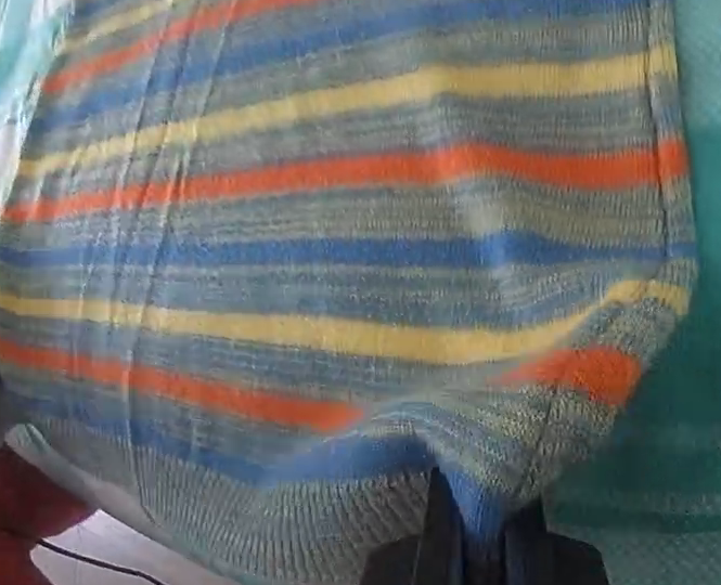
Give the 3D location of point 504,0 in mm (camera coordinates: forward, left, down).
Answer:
(188, -42, -90)

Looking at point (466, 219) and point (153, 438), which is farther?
point (153, 438)

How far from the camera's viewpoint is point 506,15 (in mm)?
186

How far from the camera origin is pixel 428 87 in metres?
0.20

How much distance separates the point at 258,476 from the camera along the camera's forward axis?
21.0cm

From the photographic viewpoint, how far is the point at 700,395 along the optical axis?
135mm

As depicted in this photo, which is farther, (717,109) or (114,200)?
(114,200)

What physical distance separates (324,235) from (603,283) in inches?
3.73

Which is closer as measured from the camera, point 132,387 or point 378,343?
point 378,343

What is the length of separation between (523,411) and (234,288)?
0.449 ft

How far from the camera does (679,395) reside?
0.455ft

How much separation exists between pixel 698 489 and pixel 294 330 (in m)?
0.13

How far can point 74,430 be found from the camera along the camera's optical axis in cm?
28.8

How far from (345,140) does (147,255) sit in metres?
0.10

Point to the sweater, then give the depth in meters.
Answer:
(359, 112), 0.213 meters

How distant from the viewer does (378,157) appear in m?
0.20

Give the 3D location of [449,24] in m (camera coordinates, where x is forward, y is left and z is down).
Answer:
(0.198, -0.026, -0.085)

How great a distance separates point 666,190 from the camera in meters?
0.14
